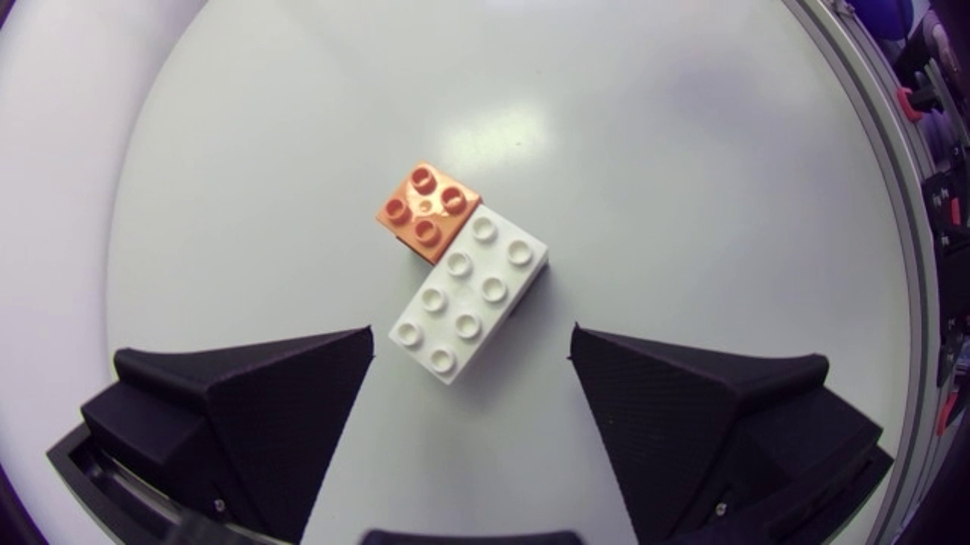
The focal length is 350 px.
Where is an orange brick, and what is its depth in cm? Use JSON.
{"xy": [429, 206], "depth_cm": 13.3}
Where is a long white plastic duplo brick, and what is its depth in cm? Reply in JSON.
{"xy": [490, 265], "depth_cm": 12.5}
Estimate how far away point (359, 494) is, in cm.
15.4
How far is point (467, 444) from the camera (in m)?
0.149
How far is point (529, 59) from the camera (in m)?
0.184
